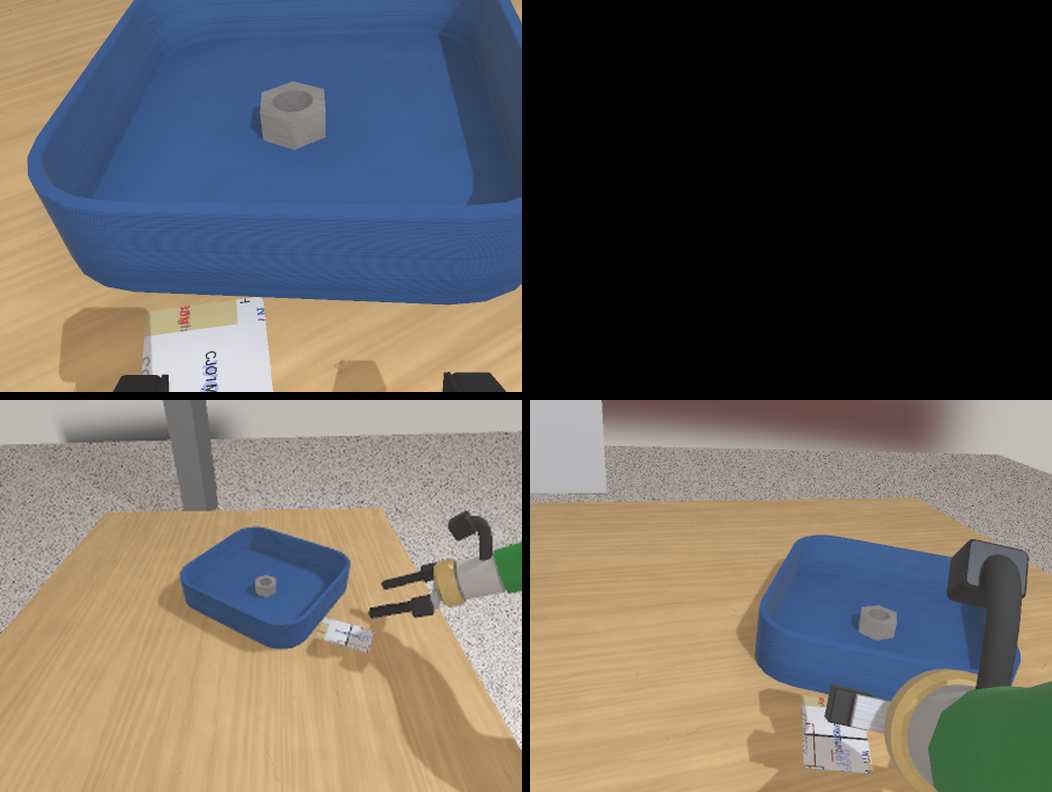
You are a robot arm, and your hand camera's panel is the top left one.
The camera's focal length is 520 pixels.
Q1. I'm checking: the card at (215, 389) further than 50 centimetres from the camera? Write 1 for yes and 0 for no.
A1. 0

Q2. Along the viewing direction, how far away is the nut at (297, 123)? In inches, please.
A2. 11.8 inches

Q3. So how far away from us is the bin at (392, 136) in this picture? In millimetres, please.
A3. 312 millimetres

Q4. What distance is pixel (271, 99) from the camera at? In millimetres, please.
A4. 316 millimetres

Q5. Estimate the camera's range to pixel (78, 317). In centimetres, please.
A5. 23.9 centimetres

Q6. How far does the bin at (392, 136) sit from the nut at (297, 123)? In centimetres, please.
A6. 6.0 centimetres

